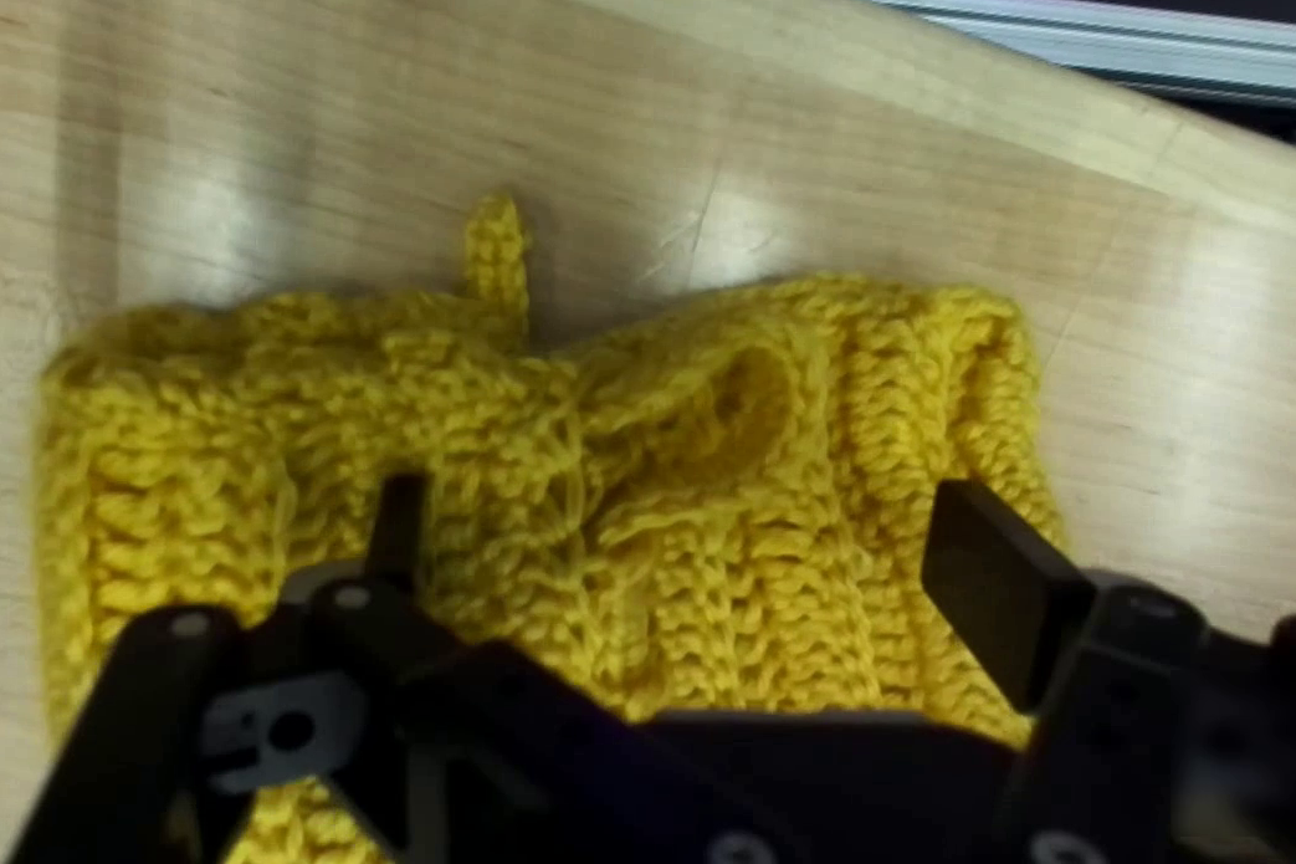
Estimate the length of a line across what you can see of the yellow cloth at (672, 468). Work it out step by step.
Real size: about 18.3 cm
Opposite edges: (36, 464), (1040, 471)
Size in the image = sqrt((1040 - 36)^2 + (471 - 464)^2) = 1004 px
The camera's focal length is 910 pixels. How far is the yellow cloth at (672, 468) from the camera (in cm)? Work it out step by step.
Distance from the camera = focal length * real size / size in the image = 910 * 18.3 / 1004 = 16.6 cm
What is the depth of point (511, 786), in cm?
8.2
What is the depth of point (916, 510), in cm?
17.3
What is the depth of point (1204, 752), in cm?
11.4
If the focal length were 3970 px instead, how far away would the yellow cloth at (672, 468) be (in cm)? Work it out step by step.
Distance from the camera = focal length * real size / size in the image = 3970 * 18.3 / 1004 = 72.4 cm
